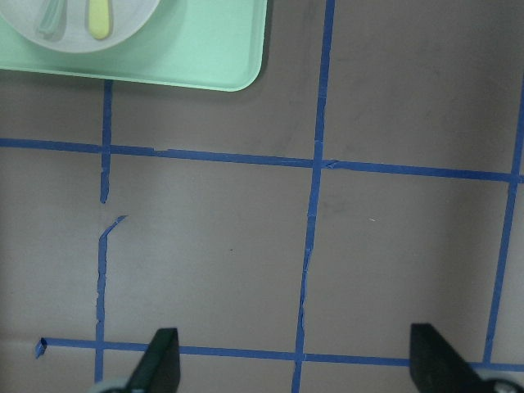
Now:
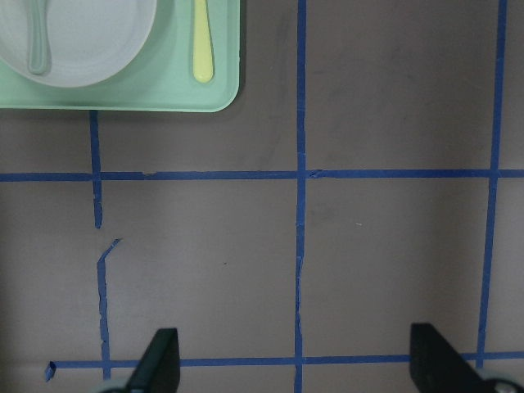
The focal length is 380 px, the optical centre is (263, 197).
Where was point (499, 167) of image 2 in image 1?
[520, 172]
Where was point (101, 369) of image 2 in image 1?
[93, 350]
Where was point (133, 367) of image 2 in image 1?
[127, 350]
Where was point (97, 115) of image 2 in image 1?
[112, 85]
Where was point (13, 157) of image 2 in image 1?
[21, 122]
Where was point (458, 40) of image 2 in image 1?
[488, 38]
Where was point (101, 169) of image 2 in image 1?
[112, 142]
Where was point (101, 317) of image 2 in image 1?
[98, 295]
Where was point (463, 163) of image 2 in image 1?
[484, 165]
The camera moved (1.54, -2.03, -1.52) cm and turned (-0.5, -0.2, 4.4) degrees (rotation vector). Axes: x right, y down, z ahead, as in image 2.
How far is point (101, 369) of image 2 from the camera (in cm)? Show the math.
In image 1: (93, 350)
Lens distortion: small
With the camera's turn undone = (93, 350) rotated by (0.5, 0.2, -4.4) degrees = (107, 358)
Parallax in y = 358 - 369 = -11 px
Pixels from centre = 358 - 197 = 161 px
Depth = (focal length · move down - pixels from centre · move ahead) / parallax = (380 · (-2.03) - 161 · (-1.52)) / (-11) = (-771.4 - (-244.72)) / (-11) = -526.68 / (-11) = 47.9 cm
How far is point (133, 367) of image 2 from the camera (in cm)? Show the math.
In image 1: (127, 350)
Lens distortion: small
With the camera's turn undone = (127, 350) rotated by (0.5, 0.2, -4.4) degrees = (141, 356)
Parallax in y = 356 - 367 = -11 px
Pixels from centre = 356 - 197 = 159 px
Depth = (focal length · move down - pixels from centre · move ahead) / parallax = (380 · (-2.03) - 159 · (-1.52)) / (-11) = (-771.4 - (-241.68)) / (-11) = -529.72 / (-11) = 48.2 cm
